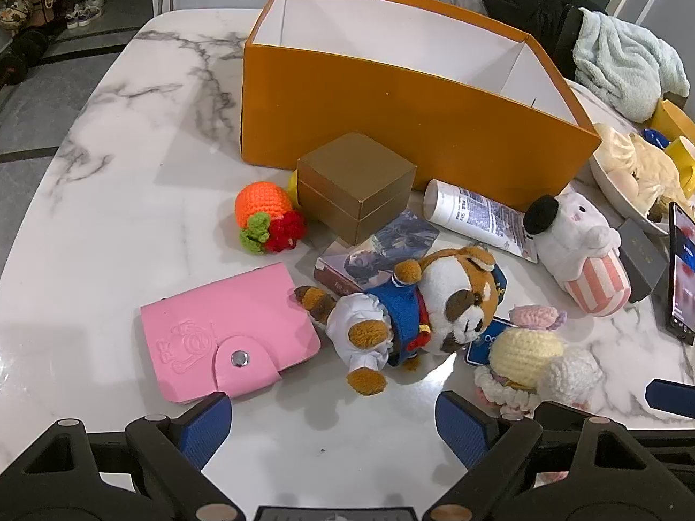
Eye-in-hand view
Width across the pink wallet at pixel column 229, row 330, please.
10.2 centimetres

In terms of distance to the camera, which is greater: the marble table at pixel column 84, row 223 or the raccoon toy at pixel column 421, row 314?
The marble table

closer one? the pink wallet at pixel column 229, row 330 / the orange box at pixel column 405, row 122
The pink wallet

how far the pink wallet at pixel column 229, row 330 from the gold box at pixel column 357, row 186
12.1 centimetres

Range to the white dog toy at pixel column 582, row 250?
30.2 centimetres

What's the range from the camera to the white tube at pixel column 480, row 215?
32.8 centimetres

